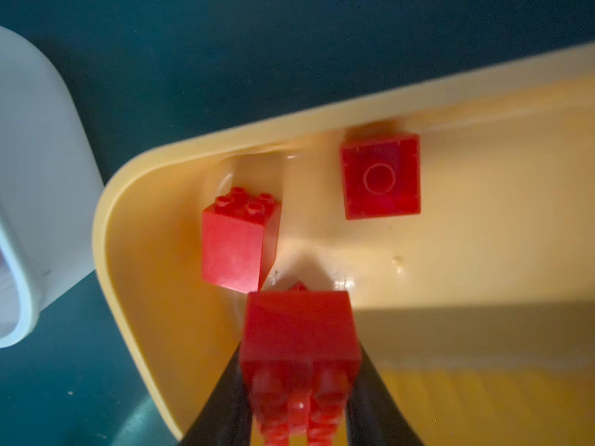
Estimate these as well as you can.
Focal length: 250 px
Q: If I drew a straight line from the point at (536, 16) to the point at (253, 337), how long would it be (cm)?
A: 15.2 centimetres
Q: If I drew a straight line from the point at (203, 71) to the point at (540, 250), how long would it be (cm)?
A: 19.3 centimetres
Q: If I drew a straight line from the point at (115, 136) to the point at (146, 347), how long would it be (cm)?
A: 11.8 centimetres
Q: Which of the two, the point at (536, 16) or the point at (115, 136), is further from the camera?
A: The point at (115, 136)
